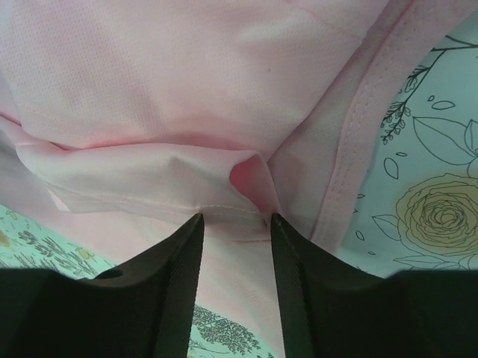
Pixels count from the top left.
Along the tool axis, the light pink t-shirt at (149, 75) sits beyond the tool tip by 4.2 centimetres.
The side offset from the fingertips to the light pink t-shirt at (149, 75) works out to 4.0 centimetres left.
